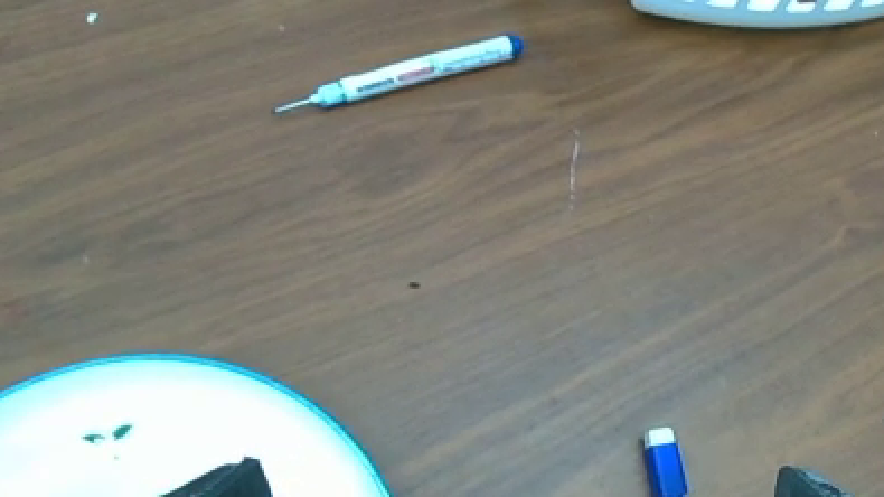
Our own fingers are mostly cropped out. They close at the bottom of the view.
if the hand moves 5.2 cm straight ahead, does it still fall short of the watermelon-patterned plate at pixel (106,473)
Yes.

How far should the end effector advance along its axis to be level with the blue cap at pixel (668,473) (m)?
0.125 m.

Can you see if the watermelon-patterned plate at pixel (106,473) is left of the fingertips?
Yes.

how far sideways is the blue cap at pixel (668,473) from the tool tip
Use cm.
Right 5.3 cm.

